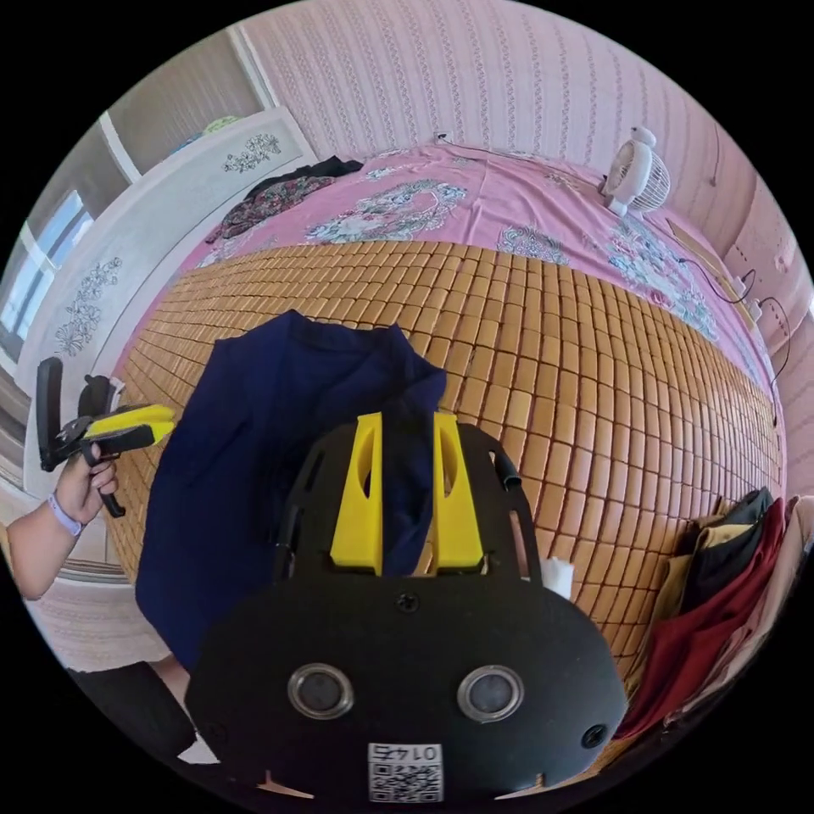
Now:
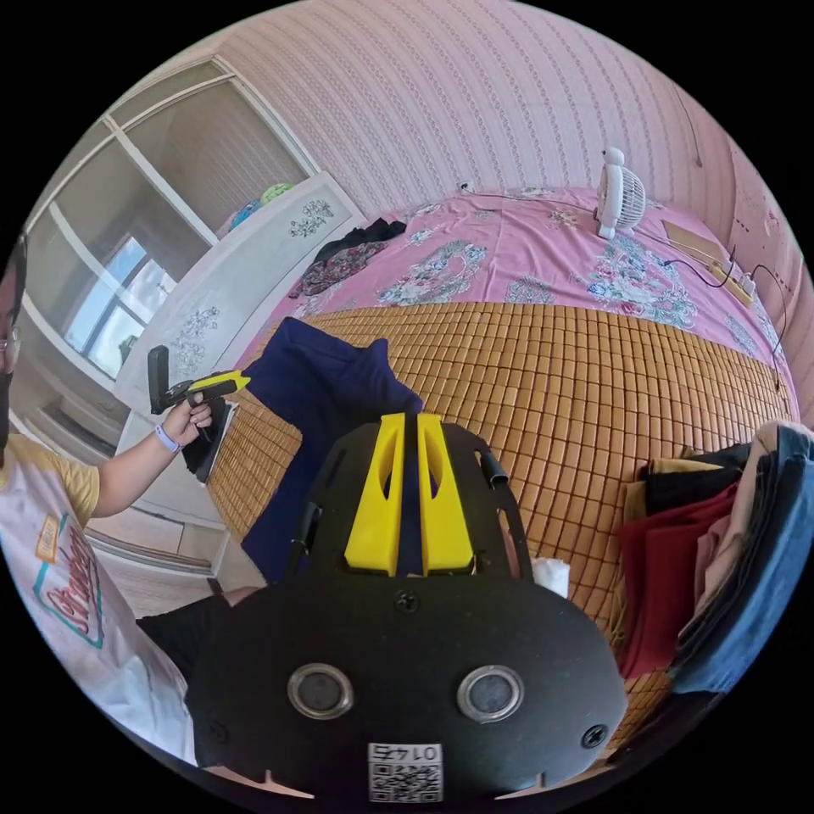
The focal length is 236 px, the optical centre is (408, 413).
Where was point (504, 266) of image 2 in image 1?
[494, 210]
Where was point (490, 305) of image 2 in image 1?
[476, 251]
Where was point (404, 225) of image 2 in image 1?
[360, 165]
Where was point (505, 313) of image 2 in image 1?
[500, 265]
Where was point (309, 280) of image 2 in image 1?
[232, 220]
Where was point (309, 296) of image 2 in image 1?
[226, 239]
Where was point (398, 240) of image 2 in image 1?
[350, 176]
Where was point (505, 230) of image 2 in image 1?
[492, 177]
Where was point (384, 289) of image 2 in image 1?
[317, 224]
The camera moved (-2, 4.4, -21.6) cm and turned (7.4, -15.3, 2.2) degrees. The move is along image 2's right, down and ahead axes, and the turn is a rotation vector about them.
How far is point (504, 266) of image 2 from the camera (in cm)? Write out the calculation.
Match in image 1: (494, 210)
Lens distortion: too large to triangulate
Depth ≈ 56.3 cm
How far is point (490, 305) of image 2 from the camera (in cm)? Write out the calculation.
Match in image 1: (476, 251)
Lens distortion: too large to triangulate
Depth ≈ 51.2 cm
